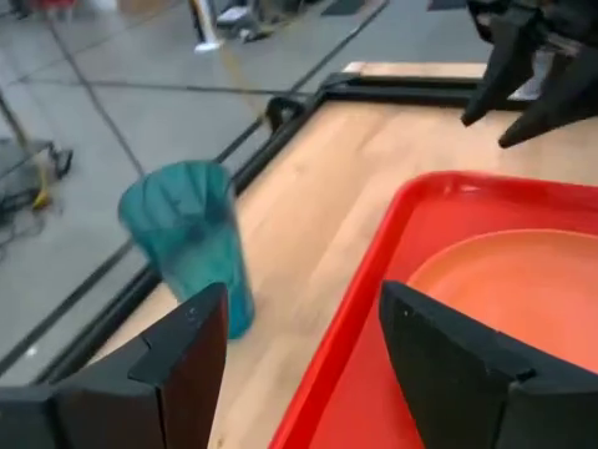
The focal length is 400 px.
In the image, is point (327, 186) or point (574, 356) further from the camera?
point (327, 186)

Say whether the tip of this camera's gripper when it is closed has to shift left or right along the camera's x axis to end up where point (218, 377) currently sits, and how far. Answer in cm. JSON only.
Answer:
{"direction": "left", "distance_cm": 2.0}

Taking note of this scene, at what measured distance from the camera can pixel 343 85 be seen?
2.480ft

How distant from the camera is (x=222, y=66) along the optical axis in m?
3.670

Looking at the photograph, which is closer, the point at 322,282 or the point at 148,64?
the point at 322,282

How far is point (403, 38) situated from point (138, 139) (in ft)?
7.693

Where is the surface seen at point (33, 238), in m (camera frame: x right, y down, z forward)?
(-1.454, 0.078, 2.084)

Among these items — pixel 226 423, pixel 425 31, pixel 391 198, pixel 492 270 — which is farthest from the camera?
pixel 425 31

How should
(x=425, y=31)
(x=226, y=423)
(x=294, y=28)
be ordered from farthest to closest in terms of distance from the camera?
(x=294, y=28) > (x=425, y=31) > (x=226, y=423)

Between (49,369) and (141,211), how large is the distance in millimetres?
204

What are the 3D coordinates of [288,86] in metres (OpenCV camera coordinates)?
(-0.089, -1.057, 3.103)

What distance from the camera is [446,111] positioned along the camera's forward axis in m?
0.662

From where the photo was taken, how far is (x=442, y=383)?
7.6 centimetres

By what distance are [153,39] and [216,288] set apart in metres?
5.425

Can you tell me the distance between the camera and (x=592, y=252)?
374 mm

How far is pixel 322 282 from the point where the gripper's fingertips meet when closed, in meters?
0.321

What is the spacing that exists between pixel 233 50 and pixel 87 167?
208.1cm

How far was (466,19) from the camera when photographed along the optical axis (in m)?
3.548

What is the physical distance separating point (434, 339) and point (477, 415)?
0.050 ft

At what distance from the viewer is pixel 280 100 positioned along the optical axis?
71.0 centimetres

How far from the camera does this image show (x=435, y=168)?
0.552 metres

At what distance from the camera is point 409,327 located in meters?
0.089

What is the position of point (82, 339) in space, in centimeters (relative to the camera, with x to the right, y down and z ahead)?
(-22.2, 11.8, 39.5)

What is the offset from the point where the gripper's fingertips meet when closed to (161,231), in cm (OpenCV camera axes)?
(-10.1, -1.5, 17.2)

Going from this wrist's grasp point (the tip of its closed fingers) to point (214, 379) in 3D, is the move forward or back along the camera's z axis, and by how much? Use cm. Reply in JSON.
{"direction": "back", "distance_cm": 2.5}

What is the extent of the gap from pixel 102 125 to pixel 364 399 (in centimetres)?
333.7

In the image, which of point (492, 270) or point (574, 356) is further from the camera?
point (492, 270)
